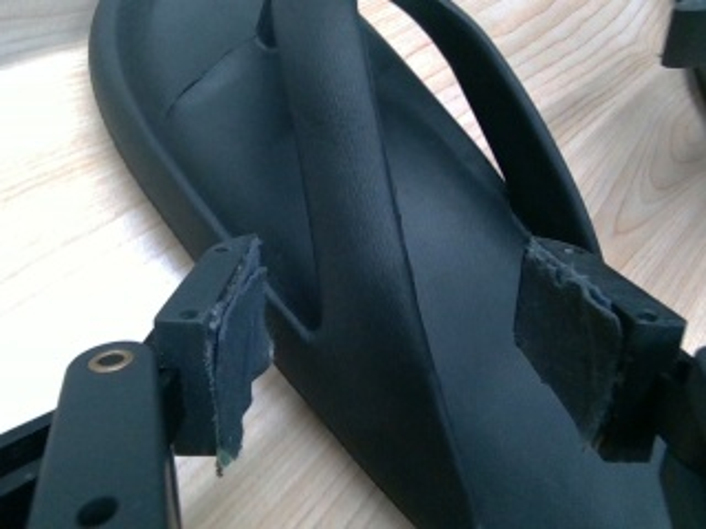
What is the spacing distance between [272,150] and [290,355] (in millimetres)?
78

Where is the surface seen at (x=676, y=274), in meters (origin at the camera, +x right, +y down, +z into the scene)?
(0.148, 0.005, 0.220)

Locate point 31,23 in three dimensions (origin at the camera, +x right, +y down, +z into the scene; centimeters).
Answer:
(-12.0, -9.0, 17.5)

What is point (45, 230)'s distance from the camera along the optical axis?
0.476ft

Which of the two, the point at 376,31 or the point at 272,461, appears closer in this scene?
the point at 272,461

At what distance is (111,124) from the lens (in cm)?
15.7

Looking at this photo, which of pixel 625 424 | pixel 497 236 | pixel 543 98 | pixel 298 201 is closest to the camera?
pixel 625 424

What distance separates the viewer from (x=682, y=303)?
0.214 metres

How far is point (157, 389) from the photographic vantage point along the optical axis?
6.4 cm

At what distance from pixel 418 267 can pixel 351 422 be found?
0.212 ft

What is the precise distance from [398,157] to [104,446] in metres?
0.155

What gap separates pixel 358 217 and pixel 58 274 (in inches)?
3.70

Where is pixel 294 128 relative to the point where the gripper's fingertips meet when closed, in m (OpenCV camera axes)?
(-0.023, -0.036, 0.008)

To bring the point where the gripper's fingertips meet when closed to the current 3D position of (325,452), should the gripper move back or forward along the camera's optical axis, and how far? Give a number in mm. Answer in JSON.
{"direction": "forward", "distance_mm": 30}

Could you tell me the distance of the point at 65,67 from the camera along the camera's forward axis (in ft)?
0.562

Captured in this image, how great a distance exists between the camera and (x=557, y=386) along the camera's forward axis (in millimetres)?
92

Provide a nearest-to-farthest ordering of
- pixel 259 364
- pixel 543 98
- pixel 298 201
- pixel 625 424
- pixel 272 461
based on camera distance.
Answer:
1. pixel 625 424
2. pixel 259 364
3. pixel 272 461
4. pixel 298 201
5. pixel 543 98

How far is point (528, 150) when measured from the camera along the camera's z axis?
7.44 inches

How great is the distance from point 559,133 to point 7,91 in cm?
23.4

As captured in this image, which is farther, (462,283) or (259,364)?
(462,283)

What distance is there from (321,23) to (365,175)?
3.8 cm

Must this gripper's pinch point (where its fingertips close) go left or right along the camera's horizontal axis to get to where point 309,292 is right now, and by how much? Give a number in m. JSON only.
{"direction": "left", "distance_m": 0.019}

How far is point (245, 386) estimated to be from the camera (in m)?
0.087

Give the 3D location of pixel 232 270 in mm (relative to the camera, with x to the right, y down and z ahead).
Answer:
(-22, 1, 86)

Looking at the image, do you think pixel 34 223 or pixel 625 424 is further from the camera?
pixel 34 223

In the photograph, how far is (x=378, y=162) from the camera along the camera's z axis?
123mm

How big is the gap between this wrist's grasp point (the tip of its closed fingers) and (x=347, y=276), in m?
0.011
